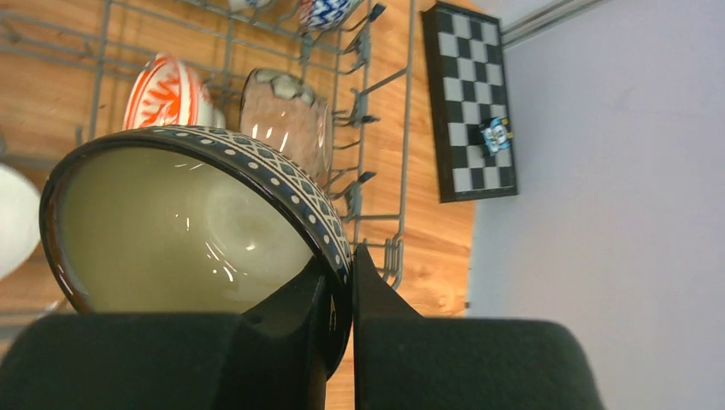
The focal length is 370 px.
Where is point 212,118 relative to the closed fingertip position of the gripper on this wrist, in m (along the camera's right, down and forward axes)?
(-0.121, -0.093, 0.168)

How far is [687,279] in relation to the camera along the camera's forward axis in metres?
0.436

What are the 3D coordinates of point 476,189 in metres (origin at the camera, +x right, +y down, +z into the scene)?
(0.190, -0.022, 0.593)

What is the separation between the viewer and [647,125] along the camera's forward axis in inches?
19.94

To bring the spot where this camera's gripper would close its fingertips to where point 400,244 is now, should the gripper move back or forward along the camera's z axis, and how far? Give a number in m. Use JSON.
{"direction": "forward", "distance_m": 0.207}

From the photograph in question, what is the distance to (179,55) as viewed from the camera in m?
0.398

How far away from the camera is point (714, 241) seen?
0.425 m

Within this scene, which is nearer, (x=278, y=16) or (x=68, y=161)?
(x=68, y=161)

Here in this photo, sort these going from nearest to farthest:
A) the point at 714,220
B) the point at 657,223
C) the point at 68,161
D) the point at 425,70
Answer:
the point at 68,161 → the point at 714,220 → the point at 657,223 → the point at 425,70

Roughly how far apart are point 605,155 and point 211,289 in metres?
0.587

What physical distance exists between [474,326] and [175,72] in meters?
0.349

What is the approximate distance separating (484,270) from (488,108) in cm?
28.9

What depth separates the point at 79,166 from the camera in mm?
122

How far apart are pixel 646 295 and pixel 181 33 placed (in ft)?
2.112

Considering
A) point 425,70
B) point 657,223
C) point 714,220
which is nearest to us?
point 714,220

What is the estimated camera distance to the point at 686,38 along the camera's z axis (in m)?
0.491

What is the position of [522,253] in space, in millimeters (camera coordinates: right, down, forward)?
(277, 85, 620)

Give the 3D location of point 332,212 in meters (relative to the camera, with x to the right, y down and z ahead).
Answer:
(-0.009, 0.003, 0.126)

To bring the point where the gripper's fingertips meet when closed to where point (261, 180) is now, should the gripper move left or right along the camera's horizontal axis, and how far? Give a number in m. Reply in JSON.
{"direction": "left", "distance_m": 0.022}

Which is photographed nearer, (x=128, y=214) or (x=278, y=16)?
(x=128, y=214)

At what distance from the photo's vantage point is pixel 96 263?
0.479ft

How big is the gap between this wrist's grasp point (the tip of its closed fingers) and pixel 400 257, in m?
0.213

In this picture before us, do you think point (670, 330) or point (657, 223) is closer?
point (670, 330)

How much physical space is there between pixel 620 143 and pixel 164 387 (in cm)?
64.6

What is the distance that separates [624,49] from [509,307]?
44.1 centimetres

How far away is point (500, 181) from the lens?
0.625 m

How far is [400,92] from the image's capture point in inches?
22.28
